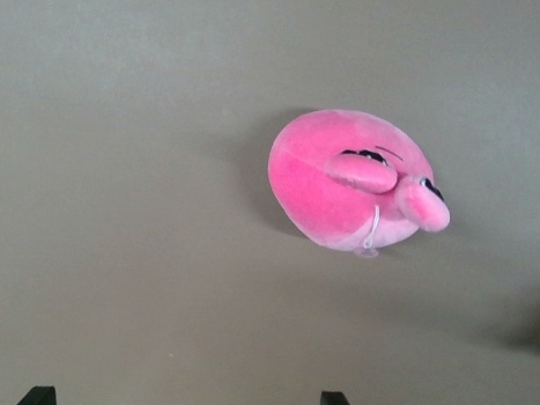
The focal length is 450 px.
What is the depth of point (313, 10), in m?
0.525
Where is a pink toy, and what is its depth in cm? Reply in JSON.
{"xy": [352, 181], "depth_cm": 39.7}
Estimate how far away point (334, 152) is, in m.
0.446
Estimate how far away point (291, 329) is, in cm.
63.4
